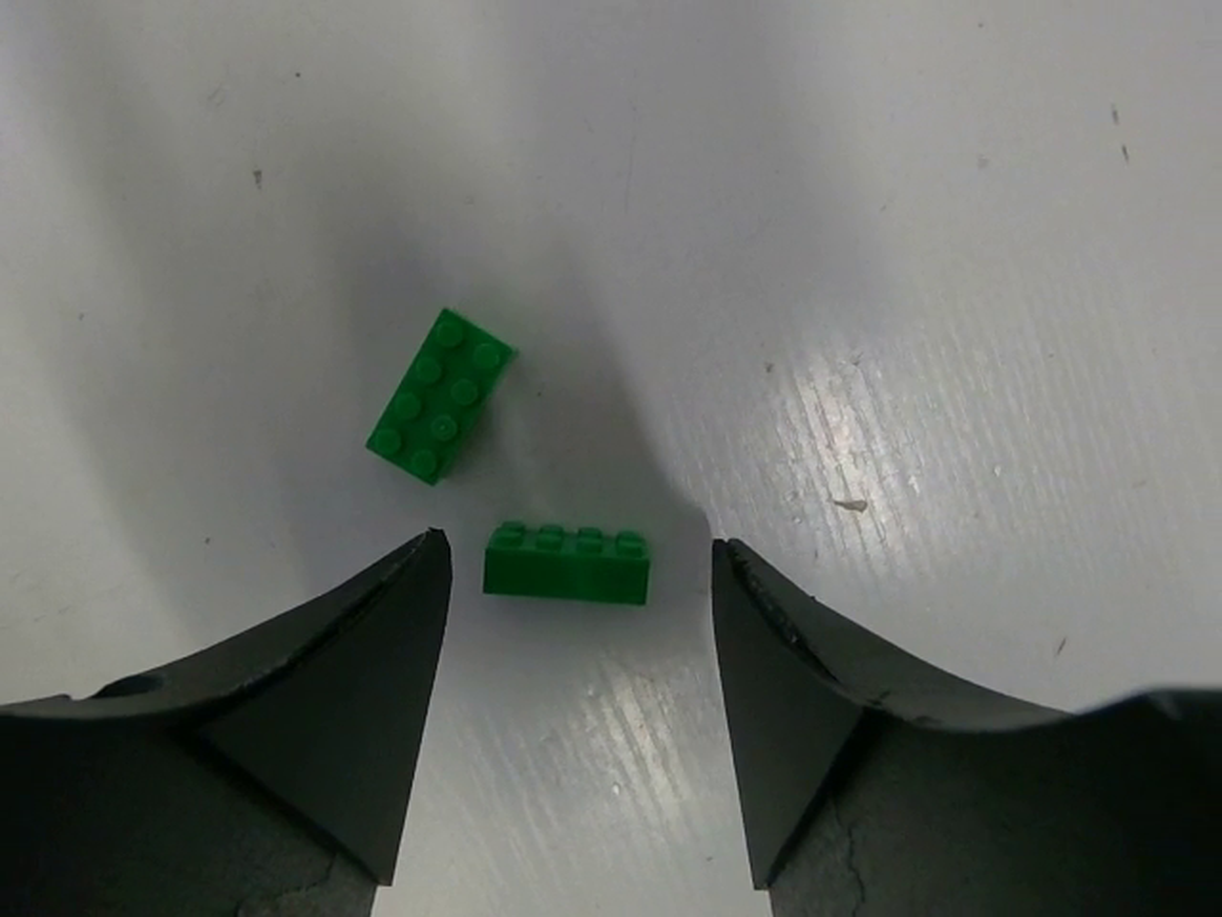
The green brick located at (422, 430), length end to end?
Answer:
Approx. 3 cm.
